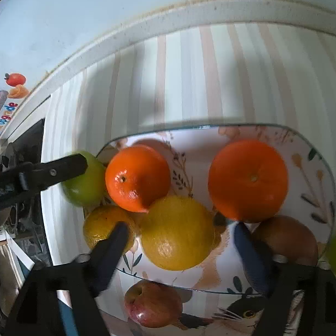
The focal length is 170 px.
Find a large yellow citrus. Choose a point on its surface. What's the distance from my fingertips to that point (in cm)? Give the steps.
Where the fingertips would meet: pixel (181, 226), depth ≈ 12.9 cm
Large yellow citrus: pixel (178, 233), depth ≈ 11.0 cm
Ahead = object depth - fingertip depth = 11.0 - 12.9 = -1.9 cm
Right of the fingertips ≈ -0.2 cm
Down from the fingertips ≈ 0.0 cm
Distance = √(ahead² + right² + down²) = √((-1.9)² + (-0.2)² + 0.0²) = 1.9 cm
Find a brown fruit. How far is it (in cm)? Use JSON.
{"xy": [288, 237], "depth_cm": 9.4}
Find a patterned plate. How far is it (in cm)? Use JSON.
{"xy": [316, 168], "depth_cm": 11.4}
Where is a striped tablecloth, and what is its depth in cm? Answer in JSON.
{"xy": [236, 75], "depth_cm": 15.7}
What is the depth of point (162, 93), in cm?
18.6
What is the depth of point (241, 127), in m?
0.133
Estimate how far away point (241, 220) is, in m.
0.119
